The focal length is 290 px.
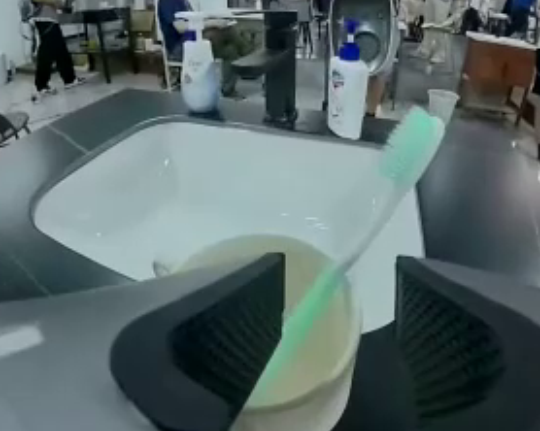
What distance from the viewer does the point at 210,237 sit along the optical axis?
31.2 cm

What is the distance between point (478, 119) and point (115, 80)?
4.285 meters

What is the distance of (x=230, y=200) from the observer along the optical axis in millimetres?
353

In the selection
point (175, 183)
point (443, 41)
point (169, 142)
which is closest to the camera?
point (175, 183)

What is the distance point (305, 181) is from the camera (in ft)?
1.209

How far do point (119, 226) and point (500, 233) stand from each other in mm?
403

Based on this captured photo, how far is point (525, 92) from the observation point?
5.815 feet

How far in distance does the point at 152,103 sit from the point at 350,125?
1.306ft

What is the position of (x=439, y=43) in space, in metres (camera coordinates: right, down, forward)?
(1.813, -1.793, 2.419)

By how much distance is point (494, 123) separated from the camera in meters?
2.062

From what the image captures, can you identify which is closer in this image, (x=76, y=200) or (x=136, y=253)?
(x=136, y=253)

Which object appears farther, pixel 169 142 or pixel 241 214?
pixel 169 142

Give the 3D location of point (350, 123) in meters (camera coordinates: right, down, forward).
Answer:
(0.117, -0.133, 0.405)

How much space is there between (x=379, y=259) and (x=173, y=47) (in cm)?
269.6

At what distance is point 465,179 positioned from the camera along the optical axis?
326 mm

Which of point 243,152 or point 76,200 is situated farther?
point 243,152

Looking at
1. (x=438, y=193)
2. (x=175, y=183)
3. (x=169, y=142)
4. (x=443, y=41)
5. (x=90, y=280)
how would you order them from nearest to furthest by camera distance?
(x=90, y=280) → (x=438, y=193) → (x=175, y=183) → (x=169, y=142) → (x=443, y=41)

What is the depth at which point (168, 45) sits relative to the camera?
231.3 cm

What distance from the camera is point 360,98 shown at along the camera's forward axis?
0.372 m

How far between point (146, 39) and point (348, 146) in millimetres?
4080

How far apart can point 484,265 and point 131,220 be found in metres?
0.362

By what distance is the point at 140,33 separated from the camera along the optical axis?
3.397 m

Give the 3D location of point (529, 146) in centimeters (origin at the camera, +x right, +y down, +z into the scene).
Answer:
(203.1, -41.4, 171.8)
